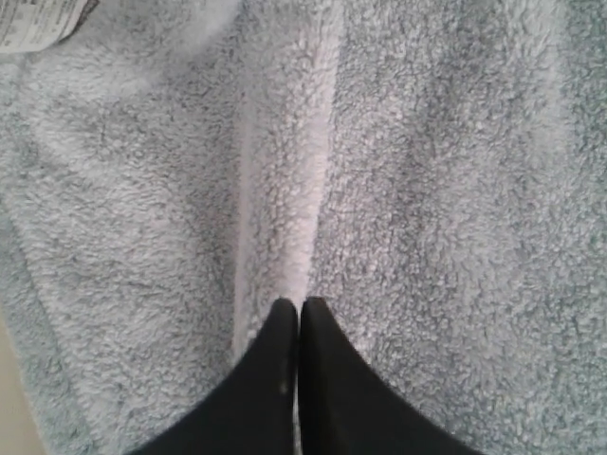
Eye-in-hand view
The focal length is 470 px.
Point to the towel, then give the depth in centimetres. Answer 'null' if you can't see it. (x=446, y=171), 16.1cm
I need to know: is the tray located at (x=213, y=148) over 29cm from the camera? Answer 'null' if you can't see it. null
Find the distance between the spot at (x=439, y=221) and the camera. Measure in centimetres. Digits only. 16.0
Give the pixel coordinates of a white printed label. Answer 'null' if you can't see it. (x=33, y=21)
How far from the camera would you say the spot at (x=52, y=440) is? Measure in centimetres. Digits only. 16.7
